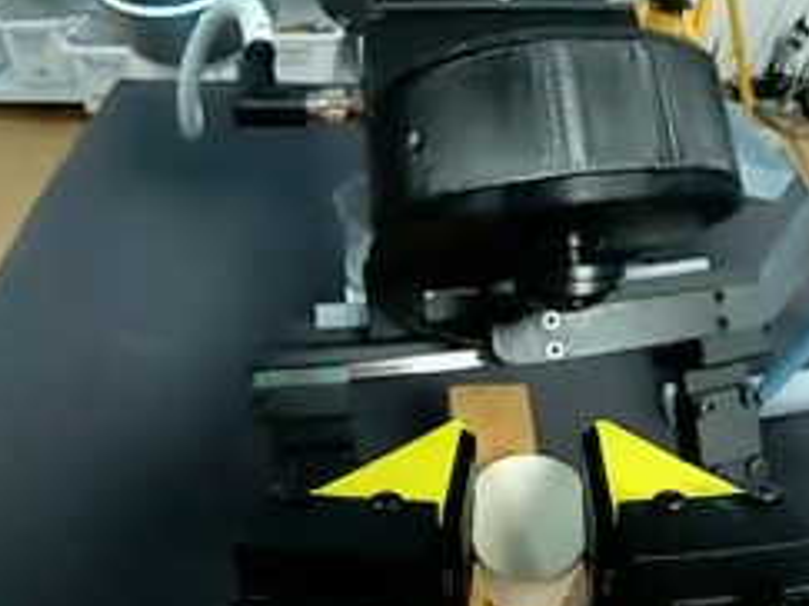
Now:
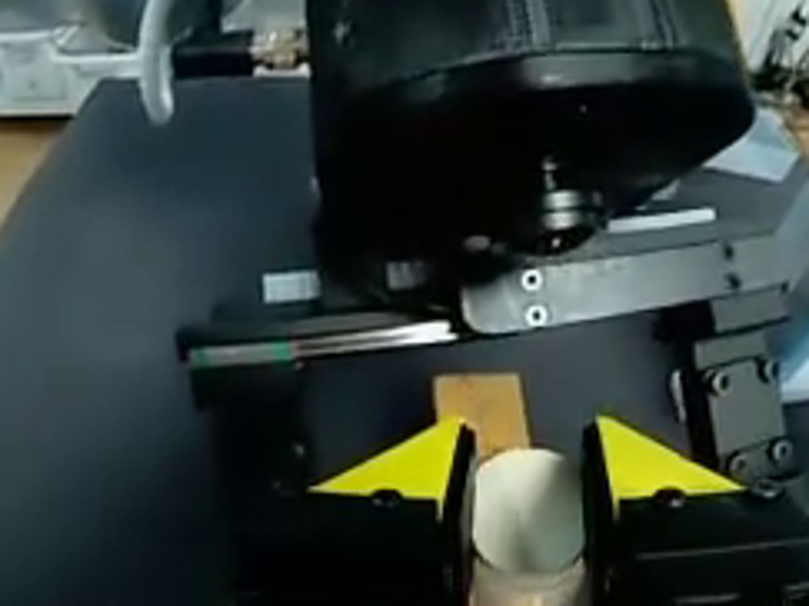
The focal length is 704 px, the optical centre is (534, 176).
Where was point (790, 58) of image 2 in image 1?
[793, 67]
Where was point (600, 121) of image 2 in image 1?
[619, 216]
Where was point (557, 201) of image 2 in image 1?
[581, 273]
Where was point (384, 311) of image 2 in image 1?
[423, 341]
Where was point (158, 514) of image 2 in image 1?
[183, 506]
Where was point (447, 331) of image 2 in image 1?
[476, 358]
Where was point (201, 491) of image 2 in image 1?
[224, 484]
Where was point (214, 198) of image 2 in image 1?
[233, 202]
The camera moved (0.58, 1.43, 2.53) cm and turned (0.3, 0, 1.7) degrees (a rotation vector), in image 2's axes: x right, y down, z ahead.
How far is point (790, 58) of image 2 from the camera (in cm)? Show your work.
In image 1: (793, 67)
Lens distortion: too large to triangulate
Estimated depth ≈ 259.7 cm
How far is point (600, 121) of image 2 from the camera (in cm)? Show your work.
In image 1: (619, 216)
Lens distortion: small
Corrected for the turn = (619, 216) rotated by (-0.3, 0, -1.7) degrees = (620, 217)
Shift in y = 217 - 121 = 96 px
Pixels from centre = 217 - 176 = 41 px
Depth = (focal length * move down - pixels from centre * move ahead) / shift = (704 * 1.43 - 41 * 2.53) / 96 = (1006.72 - 103.73) / 96 = 902.99 / 96 = 9.4 cm
